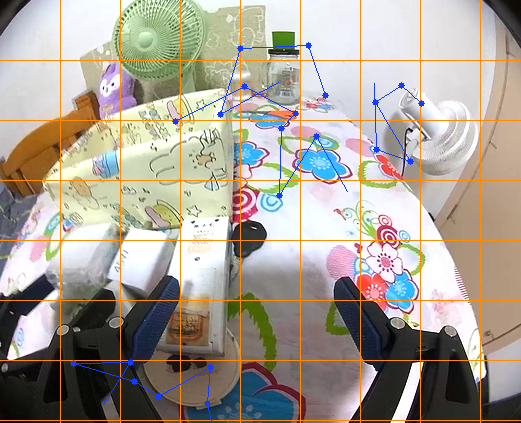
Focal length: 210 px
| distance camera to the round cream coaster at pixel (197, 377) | 103 mm |
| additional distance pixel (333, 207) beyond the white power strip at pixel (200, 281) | 81 mm |
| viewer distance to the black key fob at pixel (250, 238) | 191 mm |
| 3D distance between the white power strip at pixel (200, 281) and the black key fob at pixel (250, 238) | 68 mm |
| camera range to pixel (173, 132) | 273 mm |
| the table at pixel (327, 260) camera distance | 174 mm |
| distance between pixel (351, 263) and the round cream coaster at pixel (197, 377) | 154 mm |
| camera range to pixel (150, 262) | 151 mm |
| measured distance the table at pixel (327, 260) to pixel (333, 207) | 67 mm |
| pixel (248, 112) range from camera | 426 mm |
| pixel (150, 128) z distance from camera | 263 mm |
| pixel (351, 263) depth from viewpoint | 171 mm |
